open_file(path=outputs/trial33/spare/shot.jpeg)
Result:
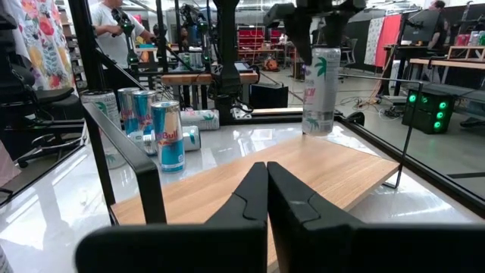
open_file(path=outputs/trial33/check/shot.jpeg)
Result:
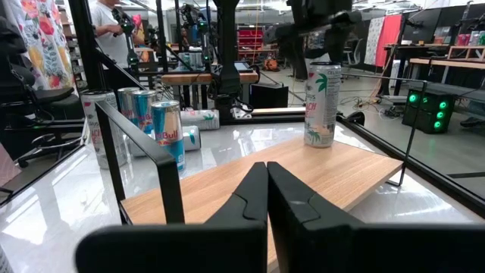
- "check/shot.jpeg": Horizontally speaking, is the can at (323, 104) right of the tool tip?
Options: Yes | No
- Yes
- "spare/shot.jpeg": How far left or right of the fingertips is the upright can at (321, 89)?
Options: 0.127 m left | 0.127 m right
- 0.127 m right
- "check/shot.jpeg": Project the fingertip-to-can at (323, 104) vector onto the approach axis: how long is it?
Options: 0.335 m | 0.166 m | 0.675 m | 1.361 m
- 0.335 m
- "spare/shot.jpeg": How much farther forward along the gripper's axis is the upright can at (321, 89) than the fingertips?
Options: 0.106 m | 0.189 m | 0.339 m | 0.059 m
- 0.339 m
